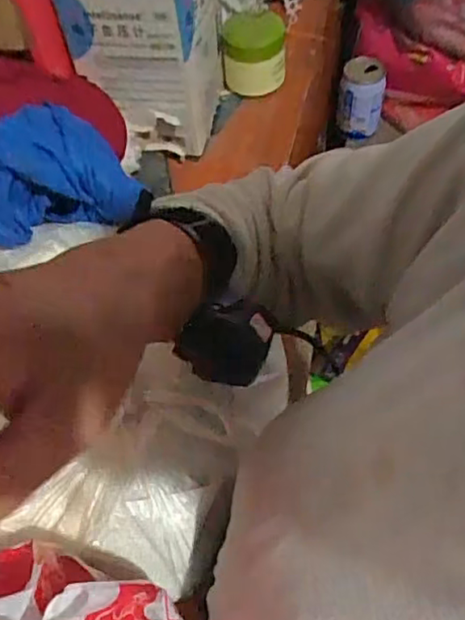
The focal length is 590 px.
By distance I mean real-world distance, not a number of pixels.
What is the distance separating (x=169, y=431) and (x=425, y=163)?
230mm

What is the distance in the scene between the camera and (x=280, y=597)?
0.819 feet

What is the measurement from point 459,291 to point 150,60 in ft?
1.45

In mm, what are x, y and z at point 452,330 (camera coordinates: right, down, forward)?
(87, 10, 235)

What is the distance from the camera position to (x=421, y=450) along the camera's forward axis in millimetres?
208

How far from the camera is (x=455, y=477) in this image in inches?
7.47

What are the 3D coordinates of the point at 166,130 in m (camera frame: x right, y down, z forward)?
(-0.065, -0.170, 0.641)

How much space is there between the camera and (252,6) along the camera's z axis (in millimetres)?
806

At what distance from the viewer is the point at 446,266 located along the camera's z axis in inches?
10.73

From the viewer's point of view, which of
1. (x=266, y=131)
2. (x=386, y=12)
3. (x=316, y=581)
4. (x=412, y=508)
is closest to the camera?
(x=412, y=508)

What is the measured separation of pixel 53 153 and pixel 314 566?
35.8cm

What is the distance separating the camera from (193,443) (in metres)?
0.41

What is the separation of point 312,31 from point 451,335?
24.36 inches

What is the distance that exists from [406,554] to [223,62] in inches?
23.55

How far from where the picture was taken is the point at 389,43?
893 mm

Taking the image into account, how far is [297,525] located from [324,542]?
22mm

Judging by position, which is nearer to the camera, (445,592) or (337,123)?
(445,592)

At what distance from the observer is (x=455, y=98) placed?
964 millimetres

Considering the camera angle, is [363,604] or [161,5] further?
[161,5]

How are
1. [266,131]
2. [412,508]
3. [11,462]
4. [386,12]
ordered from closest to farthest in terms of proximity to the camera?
[11,462] → [412,508] → [266,131] → [386,12]

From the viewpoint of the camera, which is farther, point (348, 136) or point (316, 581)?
point (348, 136)

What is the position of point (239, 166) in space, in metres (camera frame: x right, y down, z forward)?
(0.008, -0.150, 0.705)

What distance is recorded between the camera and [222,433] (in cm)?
41.6
